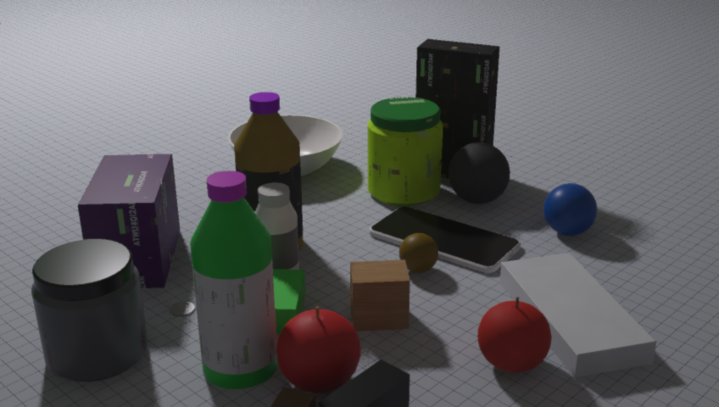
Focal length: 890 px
- Depth to the ball at <570, 209>, please.
- The ball at <570, 209> sits about 93.6 cm away.
- is the phone at <448, 238> closer than 200 cm to the camera
- yep
- How far does the camera sit from the box at <579, 315>?
- Depth: 78.6 cm.
- Has the spot at <372, 152> got more than 82 cm of space between it and the camera?
- yep
